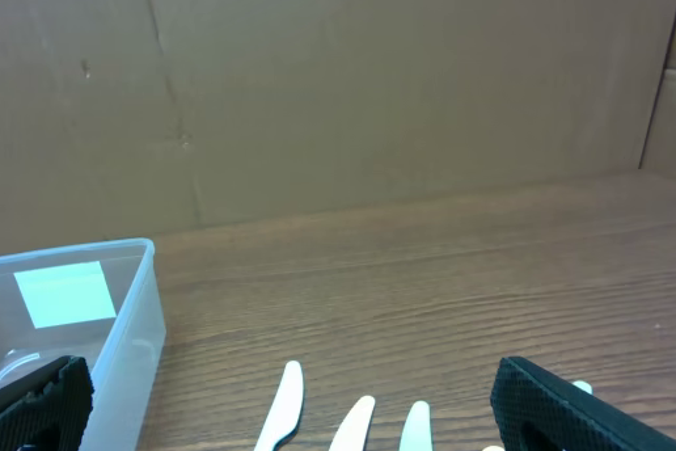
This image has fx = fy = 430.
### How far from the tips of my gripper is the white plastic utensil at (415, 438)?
Approximately 229mm.

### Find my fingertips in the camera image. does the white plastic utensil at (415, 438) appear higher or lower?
Lower.

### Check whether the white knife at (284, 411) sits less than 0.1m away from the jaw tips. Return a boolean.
False

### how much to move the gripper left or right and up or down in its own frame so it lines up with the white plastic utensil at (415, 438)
85mm right, 173mm down.

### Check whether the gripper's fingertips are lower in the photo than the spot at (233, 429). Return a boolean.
False.

